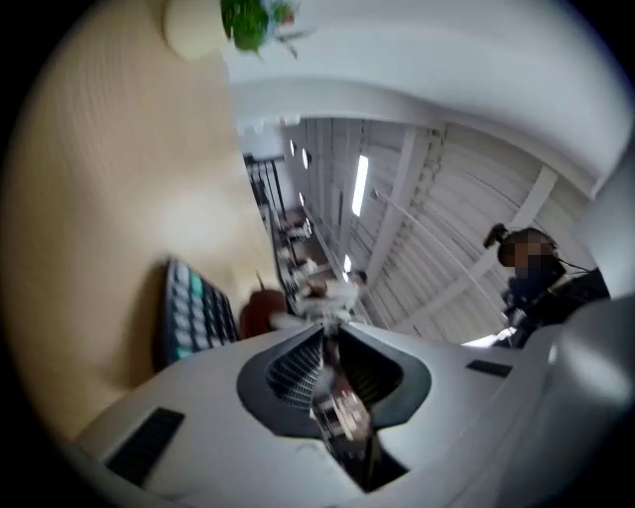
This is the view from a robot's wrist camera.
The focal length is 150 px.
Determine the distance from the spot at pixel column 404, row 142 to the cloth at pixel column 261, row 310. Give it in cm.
They're about 245.4 centimetres apart.
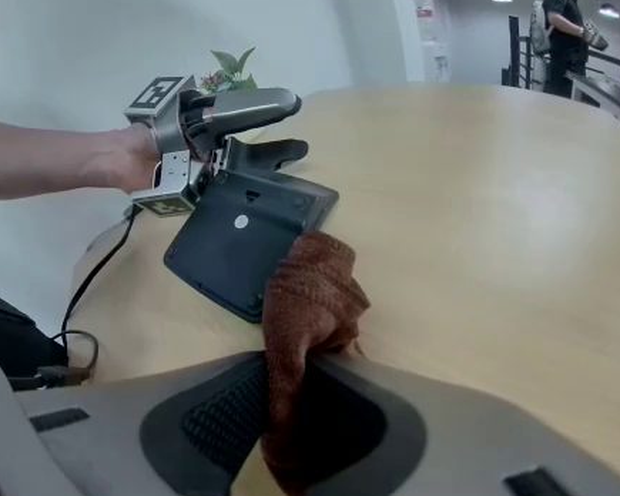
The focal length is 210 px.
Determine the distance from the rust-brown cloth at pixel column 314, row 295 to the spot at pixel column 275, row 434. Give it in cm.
They're about 7.6 centimetres apart.
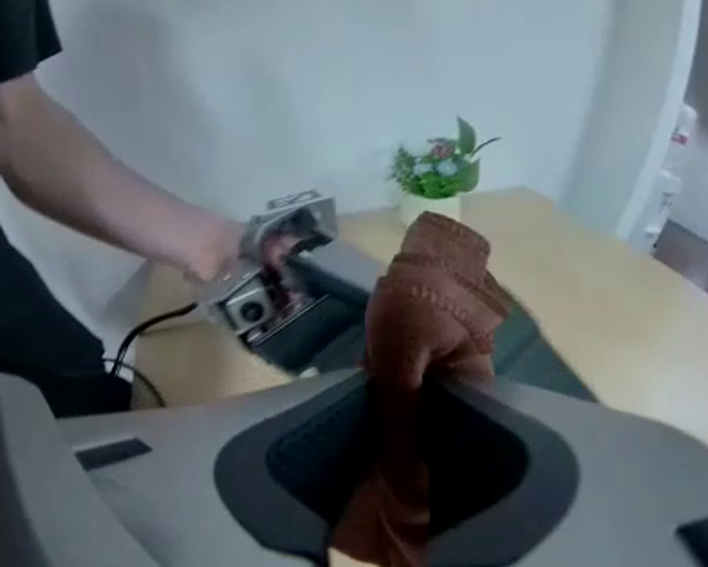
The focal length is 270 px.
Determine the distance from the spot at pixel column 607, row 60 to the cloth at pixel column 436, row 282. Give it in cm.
They're about 133.9 centimetres apart.
